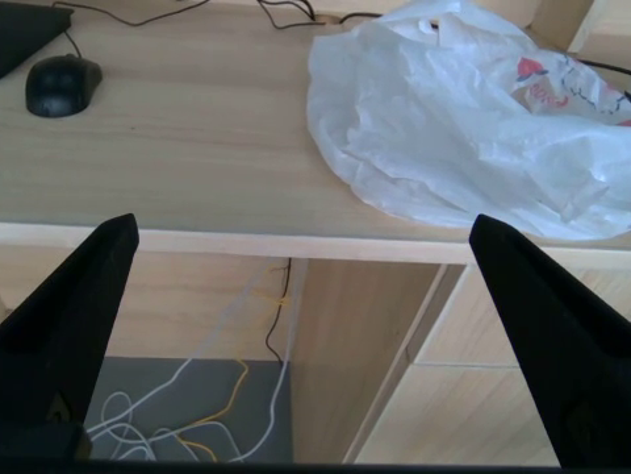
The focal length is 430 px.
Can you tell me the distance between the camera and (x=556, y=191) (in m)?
0.227

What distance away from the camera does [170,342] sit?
3.613 feet

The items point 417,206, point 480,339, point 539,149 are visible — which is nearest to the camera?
point 539,149

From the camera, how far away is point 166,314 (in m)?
1.021

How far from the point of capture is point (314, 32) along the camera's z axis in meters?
0.563

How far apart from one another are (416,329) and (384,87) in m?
0.213

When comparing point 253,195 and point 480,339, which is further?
point 480,339

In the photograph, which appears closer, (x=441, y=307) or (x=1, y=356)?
(x=1, y=356)

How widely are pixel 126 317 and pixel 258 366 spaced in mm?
370

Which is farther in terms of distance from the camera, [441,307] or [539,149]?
[441,307]

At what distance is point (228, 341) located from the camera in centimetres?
110.5

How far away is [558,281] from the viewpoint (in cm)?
10.3

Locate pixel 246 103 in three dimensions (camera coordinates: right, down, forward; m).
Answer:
(-0.065, -0.123, 0.394)

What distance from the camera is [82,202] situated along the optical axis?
25.7cm

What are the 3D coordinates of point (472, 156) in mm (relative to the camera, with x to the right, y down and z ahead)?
(84, -44, 243)

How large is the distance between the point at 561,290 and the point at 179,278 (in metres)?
0.920

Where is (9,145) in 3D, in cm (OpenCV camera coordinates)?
(-22.5, -6.7, 29.5)

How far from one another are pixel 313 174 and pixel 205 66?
219 mm

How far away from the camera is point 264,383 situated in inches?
44.39

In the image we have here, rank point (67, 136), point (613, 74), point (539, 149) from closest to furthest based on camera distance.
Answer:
1. point (539, 149)
2. point (67, 136)
3. point (613, 74)

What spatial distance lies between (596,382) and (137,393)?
1179mm

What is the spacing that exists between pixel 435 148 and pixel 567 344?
0.605 ft

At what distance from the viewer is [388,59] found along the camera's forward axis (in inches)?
10.93
